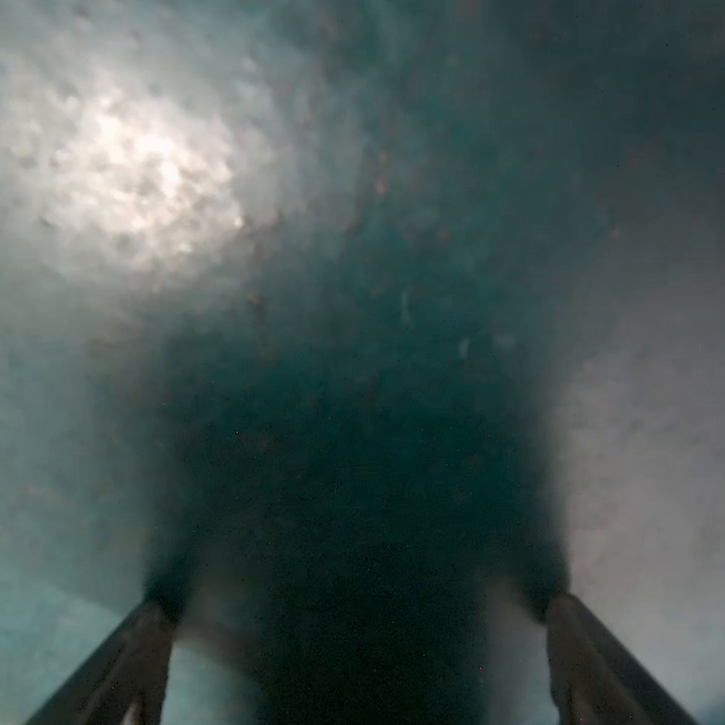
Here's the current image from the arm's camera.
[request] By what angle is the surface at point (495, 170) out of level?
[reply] 0 degrees
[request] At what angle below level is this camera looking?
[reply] 57 degrees
